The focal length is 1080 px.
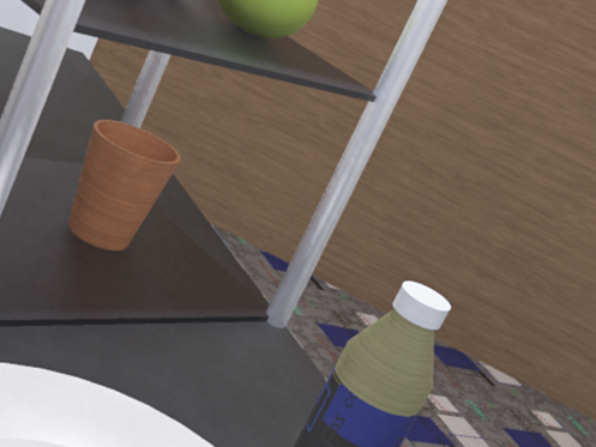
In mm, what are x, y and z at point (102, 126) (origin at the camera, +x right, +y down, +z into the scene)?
(-159, -79, 871)

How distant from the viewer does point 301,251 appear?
2.855 ft

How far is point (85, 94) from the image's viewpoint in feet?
4.111

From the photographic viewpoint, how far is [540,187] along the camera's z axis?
2.822m

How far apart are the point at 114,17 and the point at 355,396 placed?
278 mm

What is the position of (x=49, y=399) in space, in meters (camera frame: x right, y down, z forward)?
(-0.144, 0.102, 0.624)

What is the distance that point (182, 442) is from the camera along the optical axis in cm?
64.1

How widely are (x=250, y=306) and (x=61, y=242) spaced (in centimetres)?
16.2

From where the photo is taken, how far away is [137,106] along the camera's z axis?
40.07 inches

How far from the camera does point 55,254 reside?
81.7 cm

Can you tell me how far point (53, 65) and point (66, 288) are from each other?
0.723 ft

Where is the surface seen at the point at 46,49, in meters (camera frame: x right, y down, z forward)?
(-0.140, -0.097, 0.598)

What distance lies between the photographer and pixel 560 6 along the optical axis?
2704 mm

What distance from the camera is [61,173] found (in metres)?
0.976

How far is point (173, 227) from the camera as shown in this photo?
0.976 metres
